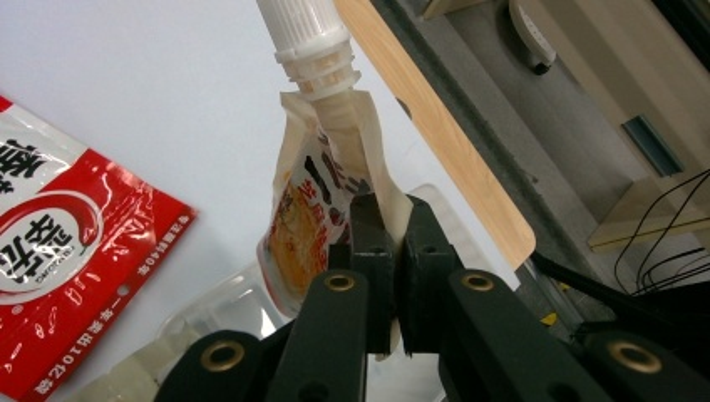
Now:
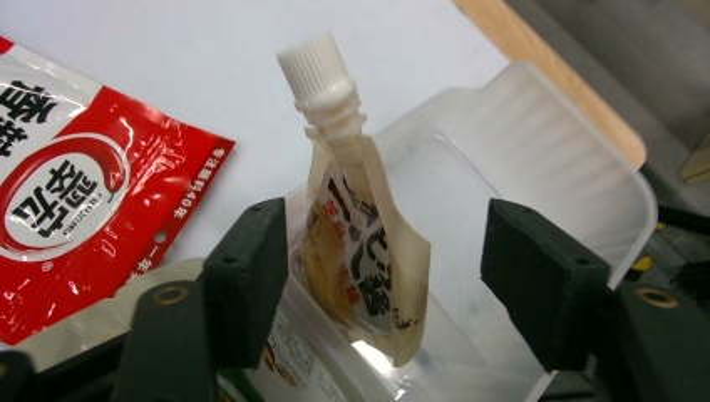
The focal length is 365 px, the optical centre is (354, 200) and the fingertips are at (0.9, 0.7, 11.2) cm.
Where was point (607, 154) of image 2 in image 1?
[484, 261]
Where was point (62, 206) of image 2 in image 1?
[38, 256]
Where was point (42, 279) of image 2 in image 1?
[11, 321]
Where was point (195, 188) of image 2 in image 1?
[159, 249]
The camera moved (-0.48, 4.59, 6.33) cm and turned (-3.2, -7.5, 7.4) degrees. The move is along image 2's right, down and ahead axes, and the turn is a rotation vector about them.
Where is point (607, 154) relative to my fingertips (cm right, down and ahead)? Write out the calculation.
Match in image 1: (484, 261)
Lens distortion: small
Corrected for the turn = (484, 261) rotated by (3.2, 7.5, -7.4) degrees = (546, 222)
Shift in y = 222 - 154 = 68 px
Pixels from centre = 222 - 200 = 22 px
Depth = (focal length * move down - pixels from centre * move ahead) / shift = (365 * 4.59 - 22 * 6.33) / 68 = (1675.35 - 139.26) / 68 = 1536.09 / 68 = 22.6 cm
Right of the camera = (x - centre x) * depth / focal length = (607 - 354) * 22.6 / 365 = 15.7 cm
Down from the camera = (y - centre y) * depth / focal length = (154 - 200) * 22.6 / 365 = -2.8 cm
Offset = (right, down, depth) - fingertips = (15.7, -2.8, 22.6) - (0.9, 0.7, 11.2) = (14.8, -3.5, 11.4) cm
Between the fingers? no
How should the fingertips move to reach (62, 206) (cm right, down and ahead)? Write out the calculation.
Match in image 1: (38, 256)
Lens distortion: small
Corrected for the turn = (38, 256) rotated by (3.2, 7.5, -7.4) degrees = (123, 264)
Shift in x = 123 - 62 = 61 px
Pixels from centre = 123 - 354 = -231 px
Depth = (focal length * move right - pixels from centre * move ahead) / shift = (365 * (-0.48) - (-231) * 6.33) / 61 = (-175.2 - (-1462.23)) / 61 = 1287.03 / 61 = 21.1 cm
Right of the camera ≈ -17.1 cm
Down from the camera ≈ 0.4 cm
Offset = (right, down, depth) - fingertips = (-17.1, 0.4, 21.1) - (0.9, 0.7, 11.2) = (-18.0, -0.3, 9.9) cm
Between the fingers? no
